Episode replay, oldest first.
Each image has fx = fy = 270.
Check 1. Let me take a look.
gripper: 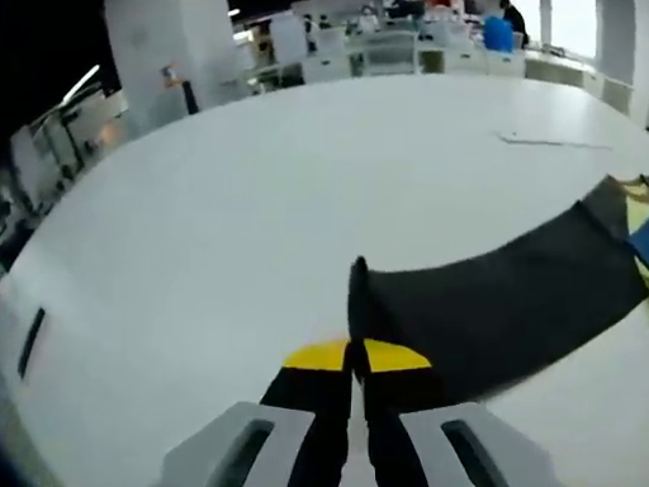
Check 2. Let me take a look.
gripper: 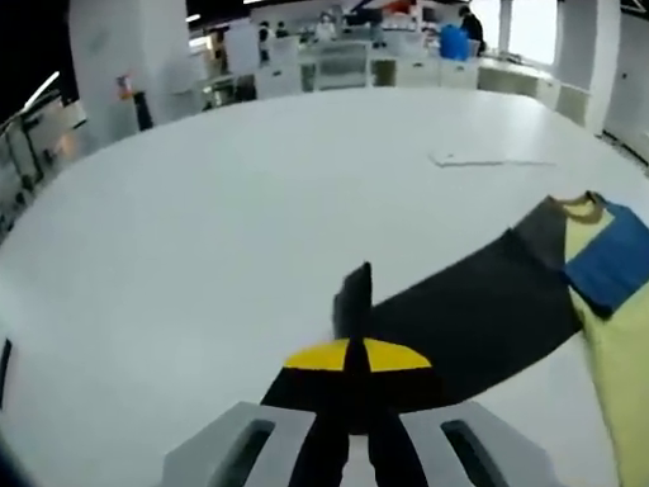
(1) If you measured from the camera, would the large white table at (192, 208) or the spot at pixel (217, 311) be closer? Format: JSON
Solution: {"result": "spot at pixel (217, 311)"}
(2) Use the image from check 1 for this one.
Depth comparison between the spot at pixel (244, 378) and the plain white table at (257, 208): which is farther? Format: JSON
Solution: {"result": "plain white table at (257, 208)"}
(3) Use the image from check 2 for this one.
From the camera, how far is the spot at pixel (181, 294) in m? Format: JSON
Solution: {"result_m": 0.264}
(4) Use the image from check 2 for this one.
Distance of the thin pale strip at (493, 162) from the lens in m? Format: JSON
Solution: {"result_m": 0.388}
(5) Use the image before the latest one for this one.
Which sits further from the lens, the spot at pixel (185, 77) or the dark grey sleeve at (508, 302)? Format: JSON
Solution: {"result": "spot at pixel (185, 77)"}
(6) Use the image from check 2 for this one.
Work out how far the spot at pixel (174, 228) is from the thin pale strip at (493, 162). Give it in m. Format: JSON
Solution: {"result_m": 0.531}
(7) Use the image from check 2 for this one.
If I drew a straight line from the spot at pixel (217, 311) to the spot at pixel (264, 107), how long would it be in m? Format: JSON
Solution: {"result_m": 0.721}
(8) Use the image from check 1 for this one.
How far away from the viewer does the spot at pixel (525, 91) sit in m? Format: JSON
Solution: {"result_m": 0.544}
